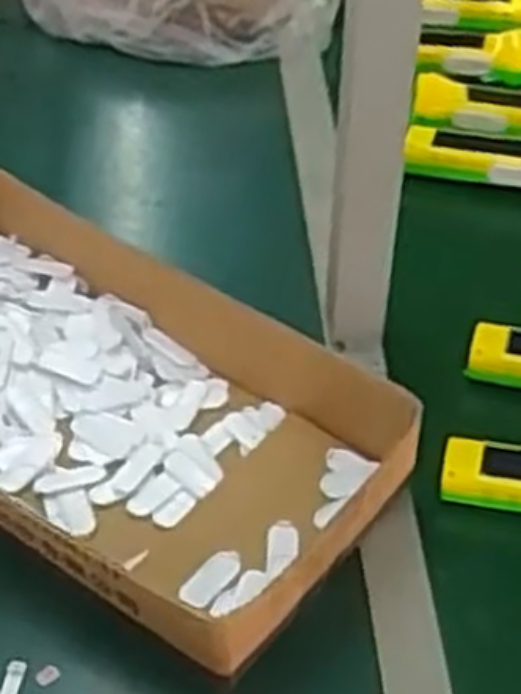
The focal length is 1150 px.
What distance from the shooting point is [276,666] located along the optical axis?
0.743 metres

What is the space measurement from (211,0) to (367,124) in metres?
0.377

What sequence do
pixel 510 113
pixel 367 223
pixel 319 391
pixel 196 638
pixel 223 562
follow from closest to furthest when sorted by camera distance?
pixel 196 638
pixel 223 562
pixel 319 391
pixel 367 223
pixel 510 113

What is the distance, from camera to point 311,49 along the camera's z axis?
123.9 cm

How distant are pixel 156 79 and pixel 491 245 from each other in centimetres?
41.8

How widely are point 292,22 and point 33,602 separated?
72.5 cm

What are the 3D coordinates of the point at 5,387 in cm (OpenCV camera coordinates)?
(-18.8, 3.0, 85.6)

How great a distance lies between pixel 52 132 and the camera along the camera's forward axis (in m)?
1.258

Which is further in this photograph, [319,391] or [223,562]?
[319,391]

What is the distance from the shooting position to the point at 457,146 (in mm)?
1094

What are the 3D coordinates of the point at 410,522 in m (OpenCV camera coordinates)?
(0.105, 0.122, 0.796)

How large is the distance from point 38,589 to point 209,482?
13.8 cm

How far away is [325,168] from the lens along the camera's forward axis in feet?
3.863

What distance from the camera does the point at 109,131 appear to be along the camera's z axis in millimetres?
1243

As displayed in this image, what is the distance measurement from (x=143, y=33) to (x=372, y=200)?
17.34 inches

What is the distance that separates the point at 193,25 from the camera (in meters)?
1.218

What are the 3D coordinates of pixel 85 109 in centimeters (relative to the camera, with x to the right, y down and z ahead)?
(-18.5, -25.0, 126.2)

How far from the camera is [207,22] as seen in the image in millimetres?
1214

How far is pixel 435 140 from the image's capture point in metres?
1.107

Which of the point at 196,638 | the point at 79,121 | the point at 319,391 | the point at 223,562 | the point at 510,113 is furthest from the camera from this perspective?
the point at 79,121

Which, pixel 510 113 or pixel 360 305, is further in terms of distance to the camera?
pixel 510 113

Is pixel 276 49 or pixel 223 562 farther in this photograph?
pixel 276 49

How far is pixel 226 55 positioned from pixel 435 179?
0.906ft
